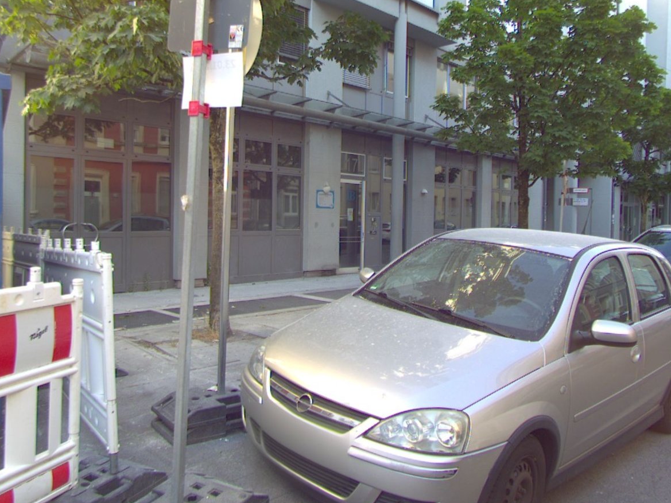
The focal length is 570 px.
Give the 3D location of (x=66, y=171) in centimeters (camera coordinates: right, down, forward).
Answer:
(-1108, -316, 2255)

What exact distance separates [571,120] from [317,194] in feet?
17.6

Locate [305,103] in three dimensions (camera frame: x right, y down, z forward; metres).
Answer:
(-0.70, -3.27, 12.95)

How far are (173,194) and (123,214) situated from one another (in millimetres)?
1070

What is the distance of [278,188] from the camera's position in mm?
13744

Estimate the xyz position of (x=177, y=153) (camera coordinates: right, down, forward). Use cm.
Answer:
(-298, -177, 1043)

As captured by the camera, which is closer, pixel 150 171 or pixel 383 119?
pixel 383 119

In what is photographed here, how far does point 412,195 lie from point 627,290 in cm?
1222

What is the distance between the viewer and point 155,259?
33.7ft

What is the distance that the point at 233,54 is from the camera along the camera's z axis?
7.44 feet

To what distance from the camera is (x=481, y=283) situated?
363 centimetres

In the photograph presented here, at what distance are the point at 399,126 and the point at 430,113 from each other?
315cm

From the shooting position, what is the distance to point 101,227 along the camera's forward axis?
9519 mm

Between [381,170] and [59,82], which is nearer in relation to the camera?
[59,82]

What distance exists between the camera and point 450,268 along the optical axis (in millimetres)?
3788

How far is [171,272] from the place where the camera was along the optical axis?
34.7 feet

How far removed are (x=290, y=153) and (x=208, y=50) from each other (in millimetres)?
11216

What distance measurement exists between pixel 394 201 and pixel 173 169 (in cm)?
591

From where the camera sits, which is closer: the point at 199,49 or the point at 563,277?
the point at 199,49

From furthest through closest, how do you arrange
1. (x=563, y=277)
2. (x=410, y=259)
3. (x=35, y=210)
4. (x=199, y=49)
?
(x=35, y=210) > (x=410, y=259) > (x=563, y=277) > (x=199, y=49)

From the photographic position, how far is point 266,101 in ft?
34.1

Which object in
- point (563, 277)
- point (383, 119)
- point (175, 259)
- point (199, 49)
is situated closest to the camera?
point (199, 49)

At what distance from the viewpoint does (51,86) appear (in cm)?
498
